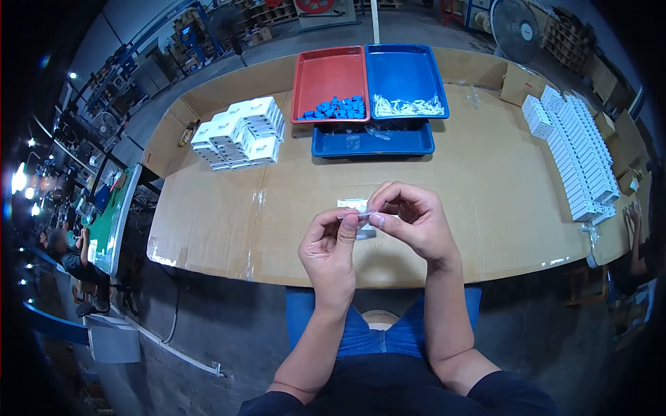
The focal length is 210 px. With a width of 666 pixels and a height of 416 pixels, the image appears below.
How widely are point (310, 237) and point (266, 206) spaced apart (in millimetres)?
389

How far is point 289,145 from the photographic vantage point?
67.0 centimetres

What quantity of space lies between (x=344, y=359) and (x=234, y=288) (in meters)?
1.094

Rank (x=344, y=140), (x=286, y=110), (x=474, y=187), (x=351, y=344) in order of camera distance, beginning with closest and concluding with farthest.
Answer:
(x=351, y=344)
(x=474, y=187)
(x=344, y=140)
(x=286, y=110)

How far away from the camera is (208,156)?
609 mm

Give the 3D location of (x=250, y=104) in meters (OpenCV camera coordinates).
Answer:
(-0.280, -0.349, 0.578)

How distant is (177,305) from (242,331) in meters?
0.692

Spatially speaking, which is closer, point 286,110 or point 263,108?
point 263,108

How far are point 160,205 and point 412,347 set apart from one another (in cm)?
102.8

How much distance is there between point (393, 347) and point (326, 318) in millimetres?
256

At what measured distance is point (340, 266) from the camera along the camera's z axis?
25.0 cm

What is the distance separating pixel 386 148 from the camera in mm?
598

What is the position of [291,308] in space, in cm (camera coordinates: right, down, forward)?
(-14.2, 28.5, 59.1)

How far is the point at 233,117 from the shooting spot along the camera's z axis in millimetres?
552

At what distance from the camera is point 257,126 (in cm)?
60.7

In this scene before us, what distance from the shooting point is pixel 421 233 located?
9.14 inches

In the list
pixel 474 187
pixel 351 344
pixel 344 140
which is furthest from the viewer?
pixel 344 140

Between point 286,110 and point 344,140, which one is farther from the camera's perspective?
point 286,110

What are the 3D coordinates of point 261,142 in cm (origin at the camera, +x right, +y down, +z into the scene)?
(-25.3, -23.5, 64.3)

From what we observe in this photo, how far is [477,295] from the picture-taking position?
472 millimetres

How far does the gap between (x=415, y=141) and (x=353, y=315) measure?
1.738ft

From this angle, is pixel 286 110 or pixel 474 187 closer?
pixel 474 187

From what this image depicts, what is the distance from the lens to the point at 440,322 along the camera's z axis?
0.297 m
